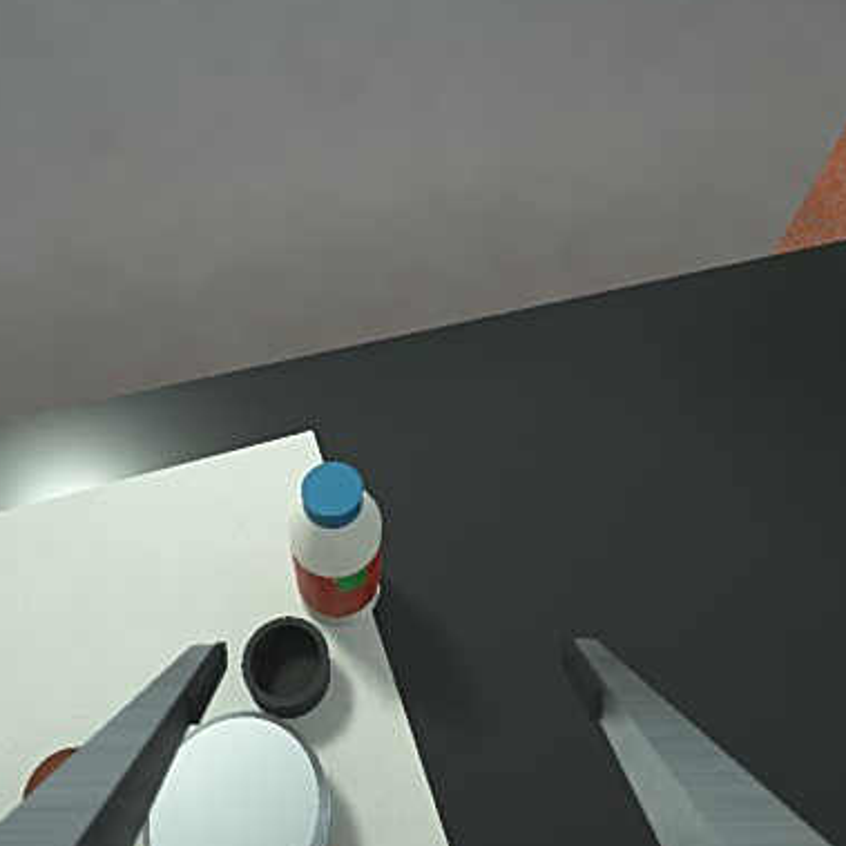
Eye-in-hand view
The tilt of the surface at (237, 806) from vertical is 90°.
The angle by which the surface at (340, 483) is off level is 0°.
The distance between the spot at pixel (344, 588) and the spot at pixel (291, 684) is 7 cm.
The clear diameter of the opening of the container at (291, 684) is 4 cm.
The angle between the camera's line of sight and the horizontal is 54°.
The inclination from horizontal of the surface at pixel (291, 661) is 0°.
